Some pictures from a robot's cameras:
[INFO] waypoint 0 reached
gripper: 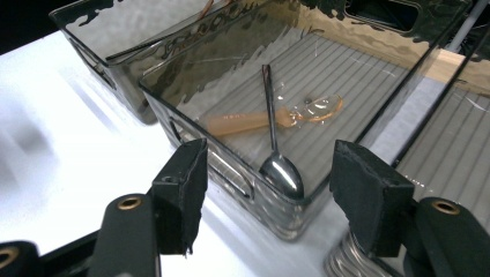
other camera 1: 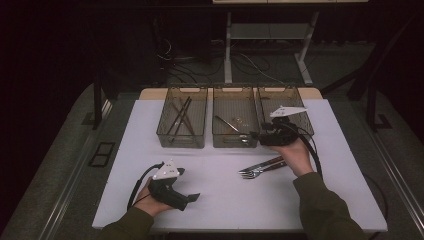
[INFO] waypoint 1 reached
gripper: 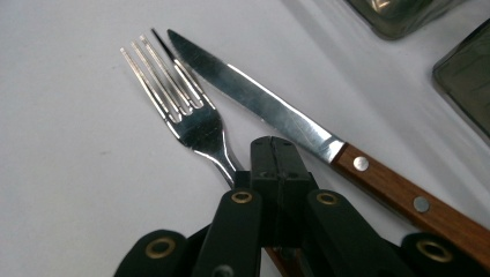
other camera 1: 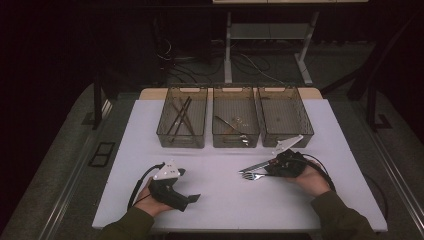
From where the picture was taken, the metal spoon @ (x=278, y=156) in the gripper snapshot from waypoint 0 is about 0.204 m away.
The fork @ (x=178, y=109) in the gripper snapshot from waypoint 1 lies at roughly 0.126 m from the camera.
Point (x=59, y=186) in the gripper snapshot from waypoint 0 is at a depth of 0.229 m.
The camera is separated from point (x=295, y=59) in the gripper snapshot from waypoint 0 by 0.307 m.
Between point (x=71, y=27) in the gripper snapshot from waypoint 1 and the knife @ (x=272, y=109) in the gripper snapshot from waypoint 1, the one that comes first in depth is the knife @ (x=272, y=109) in the gripper snapshot from waypoint 1.
